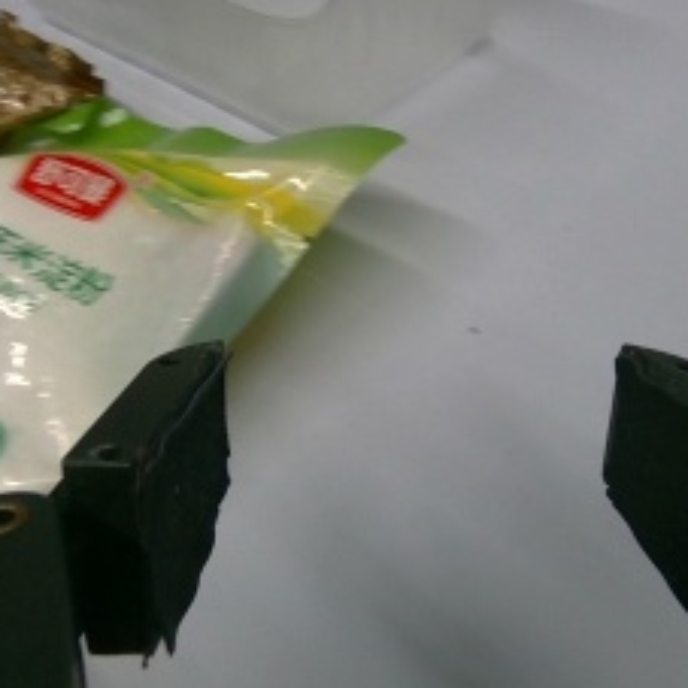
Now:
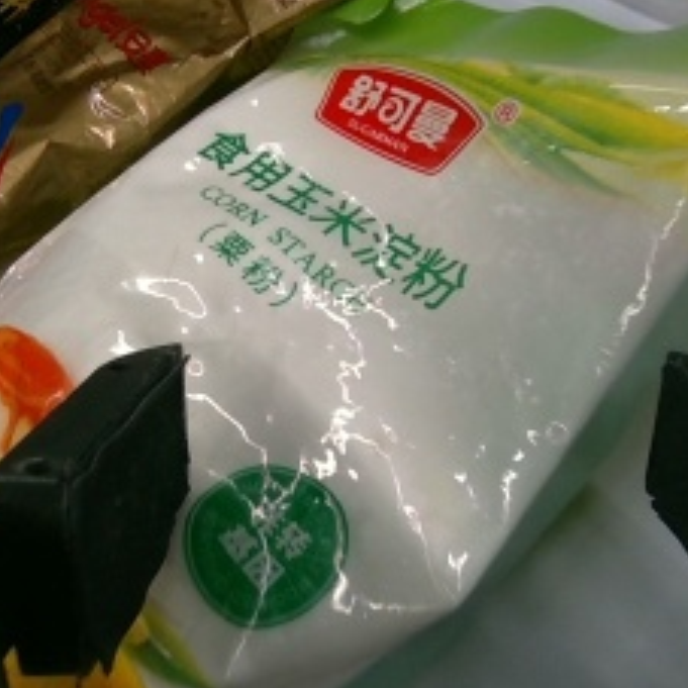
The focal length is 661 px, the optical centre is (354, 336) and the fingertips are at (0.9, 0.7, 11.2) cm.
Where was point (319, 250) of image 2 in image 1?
[4, 271]
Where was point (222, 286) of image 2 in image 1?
out of view
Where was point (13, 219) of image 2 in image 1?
out of view
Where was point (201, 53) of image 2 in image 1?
out of view
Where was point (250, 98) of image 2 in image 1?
out of view
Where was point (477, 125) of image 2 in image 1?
[125, 188]
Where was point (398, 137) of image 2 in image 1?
[72, 198]
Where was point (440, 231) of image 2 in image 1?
[97, 257]
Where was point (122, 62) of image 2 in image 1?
out of view
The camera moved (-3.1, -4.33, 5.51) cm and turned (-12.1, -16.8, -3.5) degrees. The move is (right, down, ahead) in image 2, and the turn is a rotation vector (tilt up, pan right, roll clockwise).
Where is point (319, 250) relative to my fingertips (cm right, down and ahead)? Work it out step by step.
Same point in image 1: (4, 271)
Lens distortion: small
Corrected for the turn = (4, 271) rotated by (12.1, 16.8, 3.5) degrees = (223, 124)
Disparity in y = 124 - 250 = -126 px
Pixels from centre = 124 - 336 = -212 px
Depth = (focal length · move down - pixels from centre · move ahead) / disparity = (661 · (-4.33) - (-212) · 5.51) / (-126) = (-2862.13 - (-1168.12)) / (-126) = -1694.01 / (-126) = 13.4 cm
Right of the camera = (x - centre x) · depth / focal length = (319 - 354) · 13.4 / 661 = -0.7 cm
Down from the camera = (y - centre y) · depth / focal length = (250 - 336) · 13.4 / 661 = -1.7 cm
From the fingertips = (right, down, depth) - fingertips = (-0.7, -1.7, 13.4) - (0.9, 0.7, 11.2) = (-1.6, -2.4, 2.2) cm
Between the fingers? no
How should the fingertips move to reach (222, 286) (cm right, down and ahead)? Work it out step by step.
Same point in image 1: out of view, so can't triangulate
Estimated depth ≈ 12.3 cm
Right of the camera = (x - centre x) · depth / focal length = (222 - 354) · 12.3 / 661 = -2.5 cm
Down from the camera = (y - centre y) · depth / focal length = (286 - 336) · 12.3 / 661 = -0.9 cm
From the fingertips = (right, down, depth) - fingertips = (-2.5, -0.9, 12.3) - (0.9, 0.7, 11.2) = (-3.4, -1.6, 1.1) cm
Between the fingers? no
